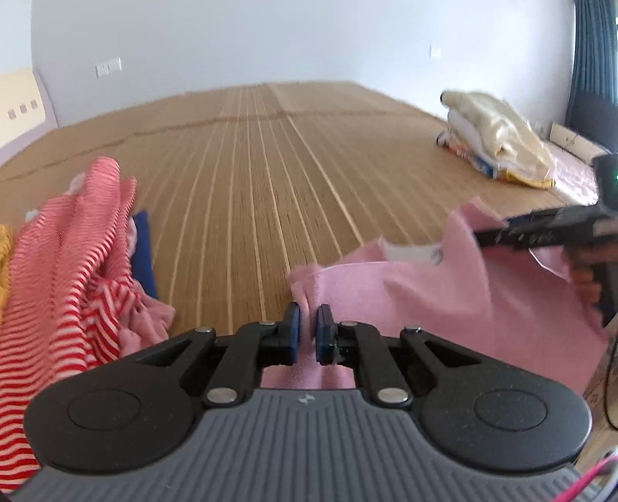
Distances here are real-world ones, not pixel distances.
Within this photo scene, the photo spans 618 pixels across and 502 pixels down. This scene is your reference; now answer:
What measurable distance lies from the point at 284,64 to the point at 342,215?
1493 millimetres

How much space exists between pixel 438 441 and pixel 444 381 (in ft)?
0.07

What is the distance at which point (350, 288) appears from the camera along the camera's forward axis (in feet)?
0.68

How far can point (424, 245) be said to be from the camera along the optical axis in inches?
12.02

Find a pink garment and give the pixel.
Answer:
(425, 294)

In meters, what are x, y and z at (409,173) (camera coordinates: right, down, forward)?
(0.166, -0.114, 0.448)

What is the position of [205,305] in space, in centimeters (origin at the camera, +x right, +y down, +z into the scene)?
(-9.2, 5.6, 24.0)

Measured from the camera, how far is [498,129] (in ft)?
1.43

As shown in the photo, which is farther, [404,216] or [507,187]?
[507,187]

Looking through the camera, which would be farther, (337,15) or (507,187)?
(337,15)

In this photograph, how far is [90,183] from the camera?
351mm

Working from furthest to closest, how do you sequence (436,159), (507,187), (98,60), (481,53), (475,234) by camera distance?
(481,53) → (98,60) → (436,159) → (507,187) → (475,234)

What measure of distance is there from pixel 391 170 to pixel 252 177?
8.91 inches

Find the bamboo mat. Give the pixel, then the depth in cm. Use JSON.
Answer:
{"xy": [251, 174], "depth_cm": 44.3}

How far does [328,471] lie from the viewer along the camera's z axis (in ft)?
0.13

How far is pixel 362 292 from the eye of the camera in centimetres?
20.7

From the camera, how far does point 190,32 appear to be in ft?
3.94

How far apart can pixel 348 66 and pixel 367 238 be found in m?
1.61

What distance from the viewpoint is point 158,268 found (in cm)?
27.0
